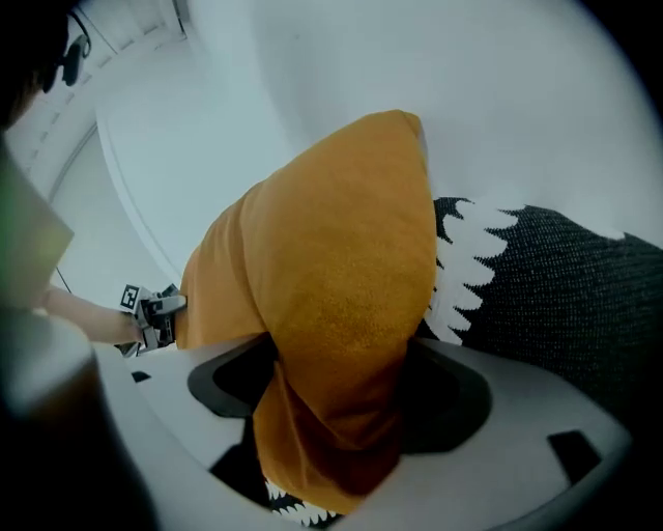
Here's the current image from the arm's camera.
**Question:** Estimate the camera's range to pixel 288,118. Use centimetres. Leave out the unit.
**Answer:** 30.2

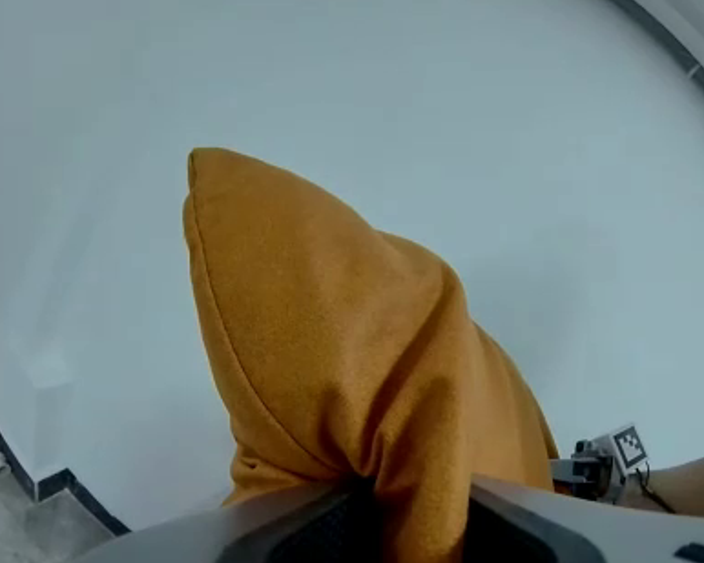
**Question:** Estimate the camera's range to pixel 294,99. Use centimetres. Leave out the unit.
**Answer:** 60.8

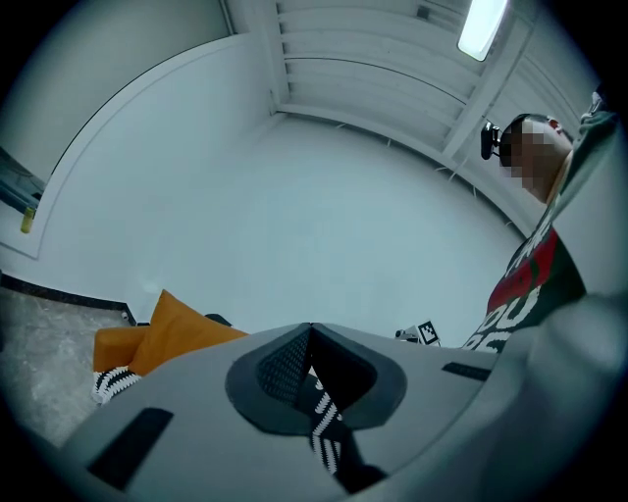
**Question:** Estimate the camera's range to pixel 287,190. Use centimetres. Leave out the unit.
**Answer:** 107.9

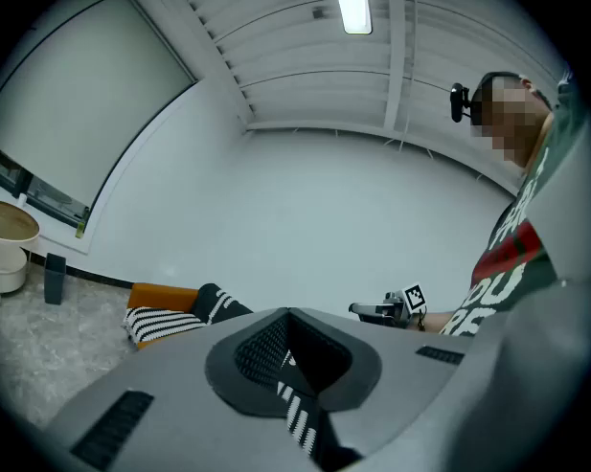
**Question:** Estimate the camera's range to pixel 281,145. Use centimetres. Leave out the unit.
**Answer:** 162.5

